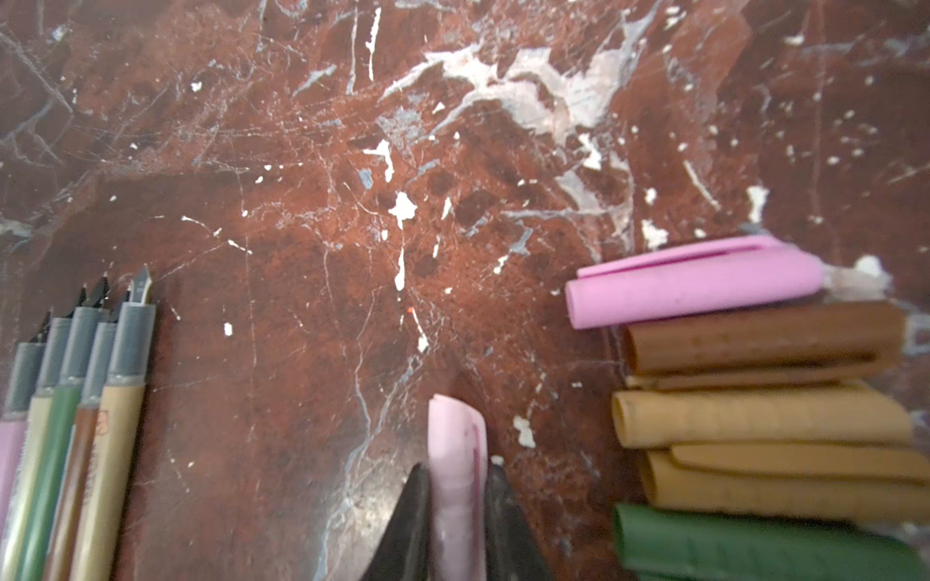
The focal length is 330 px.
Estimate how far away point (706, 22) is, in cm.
10.5
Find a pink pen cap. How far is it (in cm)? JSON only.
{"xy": [715, 275], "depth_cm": 8.4}
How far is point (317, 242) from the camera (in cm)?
12.7
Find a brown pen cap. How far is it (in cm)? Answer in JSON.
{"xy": [809, 344], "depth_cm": 7.7}
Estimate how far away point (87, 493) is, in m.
0.121
